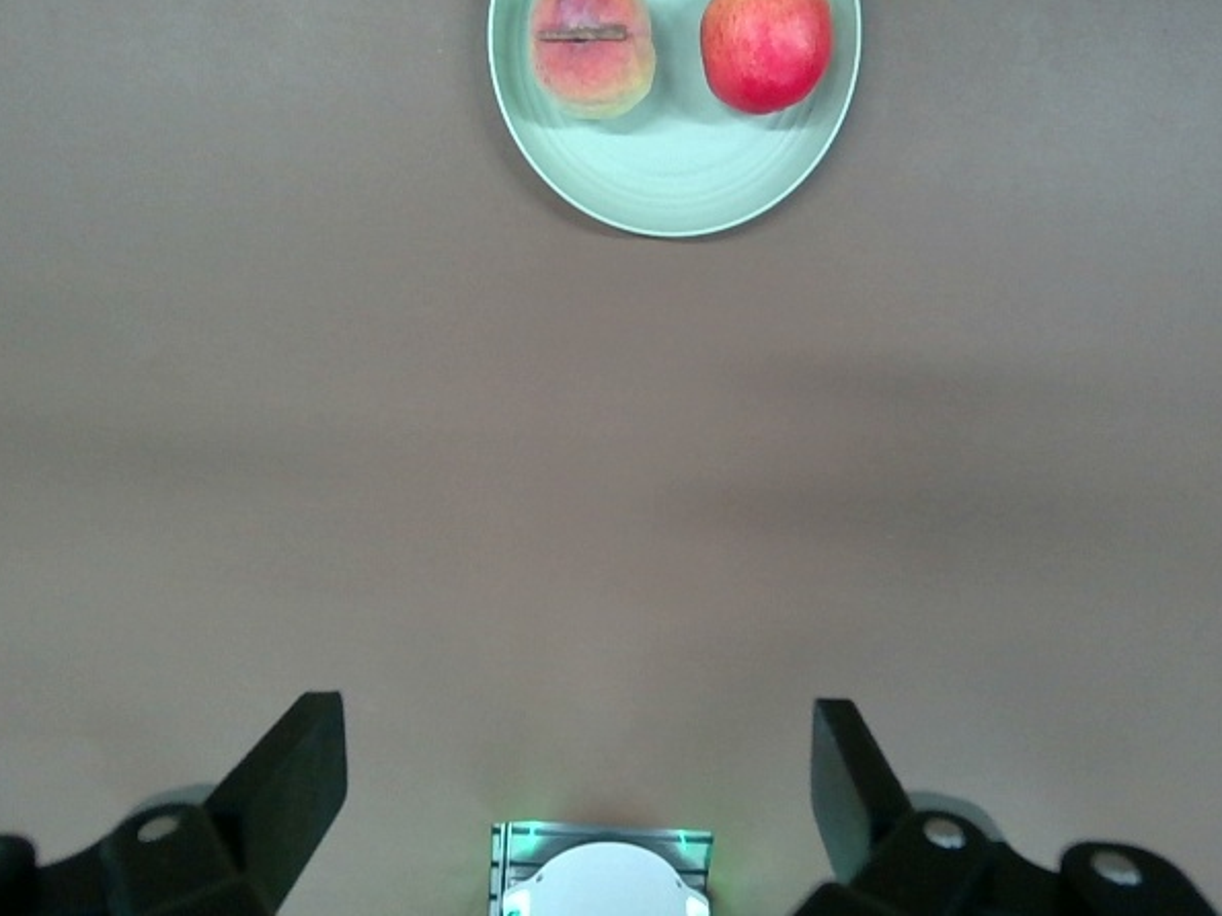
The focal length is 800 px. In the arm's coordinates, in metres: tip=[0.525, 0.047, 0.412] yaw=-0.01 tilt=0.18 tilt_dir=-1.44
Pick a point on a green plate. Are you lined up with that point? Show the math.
Green plate: pixel (680, 167)
Spot straight below the gripper: (600, 340)
Offset right in the image ≈ 0.055 m
Offset up in the image ≈ 0.116 m
Image right, in the arm's axes = (cos(yaw), sin(yaw)) = (cos(-0.01), sin(-0.01)) = (1.000, -0.010)
Image up, in the arm's axes = (-sin(yaw), cos(yaw)) = (0.010, 1.000)
Move = offset right * image right + offset up * image up = 0.055 * (1.000, -0.010) + 0.116 * (0.010, 1.000) = (0.056, 0.115) m
New position = tip + move = (0.525, 0.047) + (0.056, 0.115) = (0.581, 0.162) m
Distance to move = sqrt(0.056^2 + 0.115^2) = 0.128 m
Lined up (within 0.02 m)? 0.128 >= 0.02, so no
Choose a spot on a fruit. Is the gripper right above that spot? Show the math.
Fruit: pixel (767, 23)
Spot straight below the gripper: (600, 340)
Offset right in the image ≈ 0.096 m
Offset up in the image ≈ 0.190 m
Image right, in the arm's axes = (cos(yaw), sin(yaw)) = (cos(-0.01), sin(-0.01)) = (1.000, -0.010)
Image up, in the arm's axes = (-sin(yaw), cos(yaw)) = (0.010, 1.000)
Move = offset right * image right + offset up * image up = 0.096 * (1.000, -0.010) + 0.190 * (0.010, 1.000) = (0.098, 0.189) m
New position = tip + move = (0.525, 0.047) + (0.098, 0.189) = (0.623, 0.236) m
Distance to move = sqrt(0.098^2 + 0.189^2) = 0.213 m
Lined up (within 0.02 m)? 0.213 >= 0.02, so no
